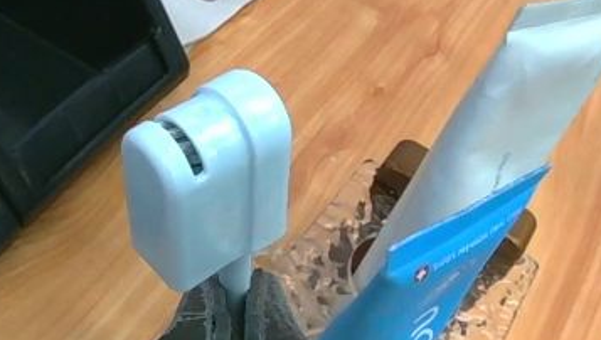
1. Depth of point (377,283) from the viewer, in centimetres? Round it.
15 cm, roughly.
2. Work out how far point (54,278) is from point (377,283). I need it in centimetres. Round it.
They're about 19 cm apart.
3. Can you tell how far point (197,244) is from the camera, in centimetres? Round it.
I'd say 10 cm.
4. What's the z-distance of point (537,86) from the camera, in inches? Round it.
Point (537,86) sits about 7 in away.
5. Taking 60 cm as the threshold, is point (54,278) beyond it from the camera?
Nope
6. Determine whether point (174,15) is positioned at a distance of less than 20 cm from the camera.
Nope
